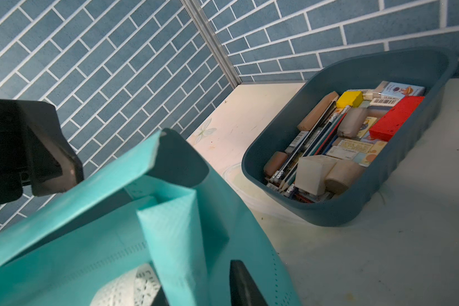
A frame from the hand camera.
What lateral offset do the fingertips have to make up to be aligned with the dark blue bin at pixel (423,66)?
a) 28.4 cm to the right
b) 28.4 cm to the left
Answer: a)
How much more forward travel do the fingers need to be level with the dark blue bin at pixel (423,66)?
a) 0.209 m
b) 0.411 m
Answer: a)
